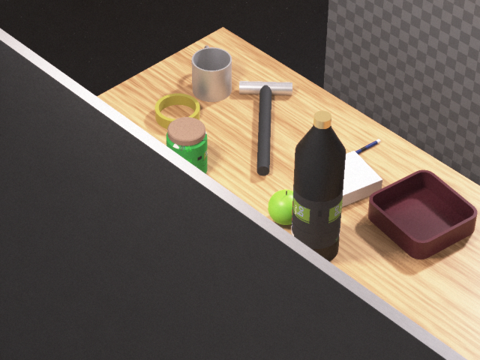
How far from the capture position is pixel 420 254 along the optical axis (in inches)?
97.40

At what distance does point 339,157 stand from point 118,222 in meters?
0.390

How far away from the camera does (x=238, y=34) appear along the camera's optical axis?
4.411 m

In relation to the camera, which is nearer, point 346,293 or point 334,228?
point 346,293

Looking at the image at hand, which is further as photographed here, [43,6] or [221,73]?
[43,6]

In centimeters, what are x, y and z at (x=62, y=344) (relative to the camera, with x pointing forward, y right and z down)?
(274.8, -35.8, 33.2)

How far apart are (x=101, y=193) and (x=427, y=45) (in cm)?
108.5

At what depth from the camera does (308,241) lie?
95.89 inches

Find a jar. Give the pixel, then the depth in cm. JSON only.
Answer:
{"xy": [189, 141], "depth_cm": 256.2}

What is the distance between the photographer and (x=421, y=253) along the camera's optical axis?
97.35 inches

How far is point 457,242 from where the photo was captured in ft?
8.255

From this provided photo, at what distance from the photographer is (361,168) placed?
262.2cm

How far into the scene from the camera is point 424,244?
2458 mm

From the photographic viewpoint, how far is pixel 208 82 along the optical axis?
2785mm

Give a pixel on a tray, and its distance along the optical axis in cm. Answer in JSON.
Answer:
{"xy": [421, 214], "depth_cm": 256.8}

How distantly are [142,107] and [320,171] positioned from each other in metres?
0.606

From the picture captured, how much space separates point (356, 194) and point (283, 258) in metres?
0.638

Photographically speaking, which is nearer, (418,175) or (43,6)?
(418,175)

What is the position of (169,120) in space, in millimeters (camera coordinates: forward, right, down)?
(2736, -141, -120)
